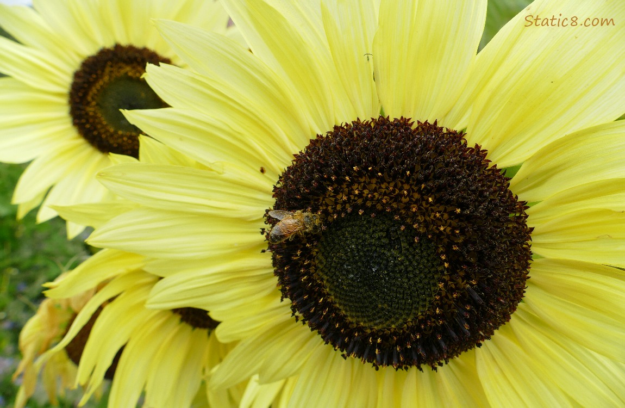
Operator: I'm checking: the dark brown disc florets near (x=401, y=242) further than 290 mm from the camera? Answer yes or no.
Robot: no
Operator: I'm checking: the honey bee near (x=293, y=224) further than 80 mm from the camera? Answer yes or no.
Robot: yes
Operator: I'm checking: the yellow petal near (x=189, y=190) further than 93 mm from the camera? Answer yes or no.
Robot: yes
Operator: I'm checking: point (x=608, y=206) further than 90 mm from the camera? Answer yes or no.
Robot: yes
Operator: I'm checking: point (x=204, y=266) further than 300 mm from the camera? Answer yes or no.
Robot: no
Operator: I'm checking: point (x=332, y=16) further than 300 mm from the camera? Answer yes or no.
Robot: no
